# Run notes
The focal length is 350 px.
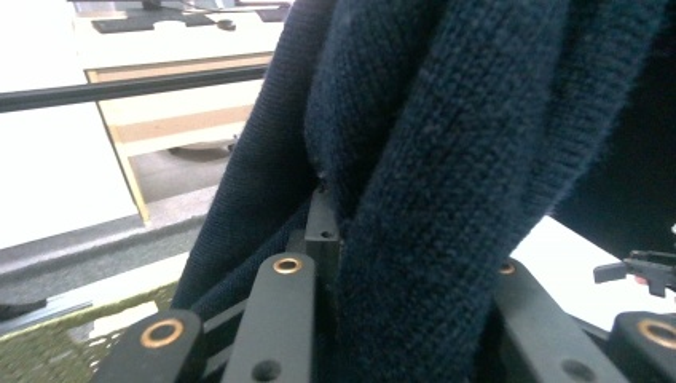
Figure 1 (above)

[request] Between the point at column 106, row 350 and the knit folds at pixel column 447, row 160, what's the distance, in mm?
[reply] It comes to 480 millimetres.
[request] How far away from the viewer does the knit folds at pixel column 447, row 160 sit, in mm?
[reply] The camera is 56 millimetres from the knit folds at pixel column 447, row 160.
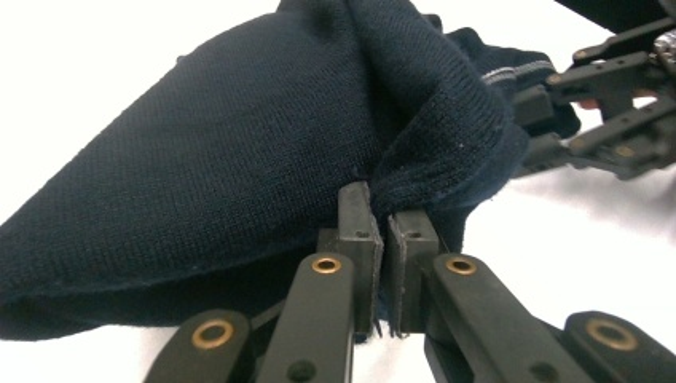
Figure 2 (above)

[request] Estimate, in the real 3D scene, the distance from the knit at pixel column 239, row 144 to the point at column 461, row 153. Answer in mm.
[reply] Close to 63 millimetres.
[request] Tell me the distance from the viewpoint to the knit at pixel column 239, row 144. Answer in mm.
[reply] It's 102 millimetres away.
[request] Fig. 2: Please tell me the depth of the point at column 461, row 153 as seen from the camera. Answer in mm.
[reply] Around 91 millimetres.
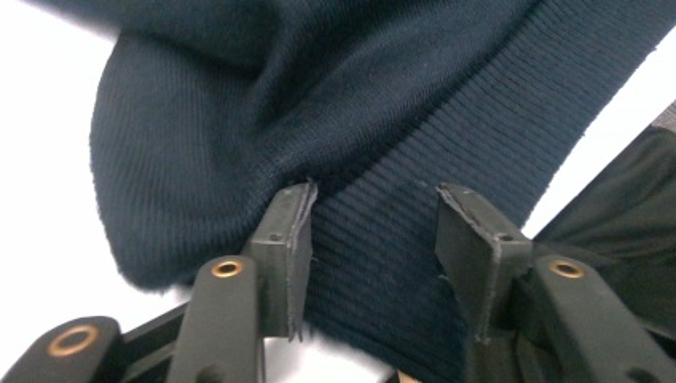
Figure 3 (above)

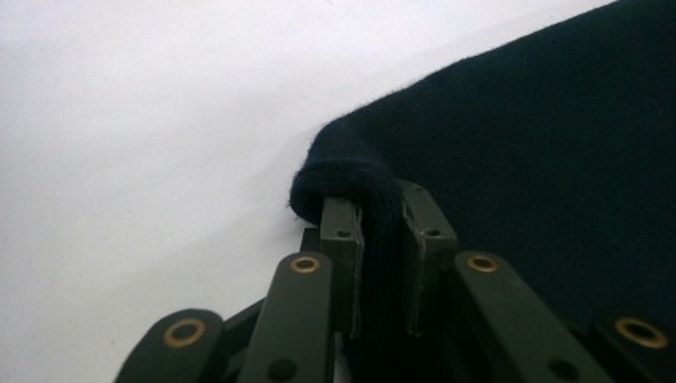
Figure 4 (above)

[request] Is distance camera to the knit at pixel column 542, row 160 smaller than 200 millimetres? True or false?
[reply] true
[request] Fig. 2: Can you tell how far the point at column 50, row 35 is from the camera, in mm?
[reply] It's roughly 251 millimetres from the lens.
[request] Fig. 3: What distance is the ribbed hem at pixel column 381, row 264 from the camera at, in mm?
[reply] 100 millimetres.
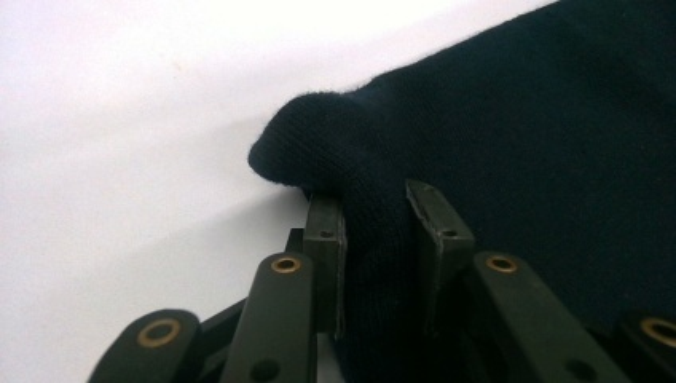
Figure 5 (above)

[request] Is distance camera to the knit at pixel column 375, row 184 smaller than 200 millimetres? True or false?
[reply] true
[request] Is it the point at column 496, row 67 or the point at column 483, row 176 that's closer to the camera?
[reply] The point at column 483, row 176 is nearer.
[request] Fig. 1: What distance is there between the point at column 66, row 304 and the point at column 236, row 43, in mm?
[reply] Straight line: 1118 millimetres.
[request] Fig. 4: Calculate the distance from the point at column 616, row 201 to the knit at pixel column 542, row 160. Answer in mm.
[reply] I'd say 26 millimetres.
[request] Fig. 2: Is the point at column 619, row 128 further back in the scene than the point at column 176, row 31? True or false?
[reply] false
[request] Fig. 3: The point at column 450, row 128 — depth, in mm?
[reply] Somewhere near 117 millimetres.
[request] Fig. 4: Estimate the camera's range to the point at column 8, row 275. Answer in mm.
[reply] The depth is 96 millimetres.
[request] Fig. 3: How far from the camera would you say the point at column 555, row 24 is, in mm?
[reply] The depth is 140 millimetres.
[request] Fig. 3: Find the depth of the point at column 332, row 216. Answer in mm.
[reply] Depth: 103 millimetres.
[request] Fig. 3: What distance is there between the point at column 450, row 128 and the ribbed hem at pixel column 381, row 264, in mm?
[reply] The distance is about 52 millimetres.
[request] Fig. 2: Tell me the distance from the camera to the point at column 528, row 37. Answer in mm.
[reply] Close to 351 millimetres.
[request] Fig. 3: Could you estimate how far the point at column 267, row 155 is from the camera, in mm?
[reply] The camera is 100 millimetres from the point at column 267, row 155.
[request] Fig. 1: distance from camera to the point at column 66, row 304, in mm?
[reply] The point at column 66, row 304 sits about 1163 millimetres away.
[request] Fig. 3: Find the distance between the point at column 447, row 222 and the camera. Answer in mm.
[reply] 91 millimetres, roughly.
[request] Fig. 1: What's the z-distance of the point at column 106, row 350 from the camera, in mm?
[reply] Roughly 394 millimetres.
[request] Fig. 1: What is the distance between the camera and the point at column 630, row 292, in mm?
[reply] Maybe 554 millimetres.
